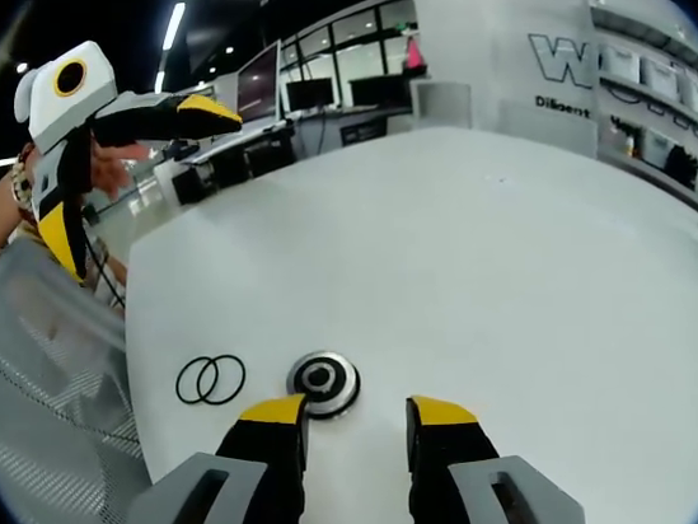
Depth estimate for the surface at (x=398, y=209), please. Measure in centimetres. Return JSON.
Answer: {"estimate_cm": 35.1}
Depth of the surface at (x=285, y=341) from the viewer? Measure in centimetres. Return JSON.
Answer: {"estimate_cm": 19.4}
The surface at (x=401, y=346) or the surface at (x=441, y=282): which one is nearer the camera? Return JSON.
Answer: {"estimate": "surface at (x=401, y=346)"}
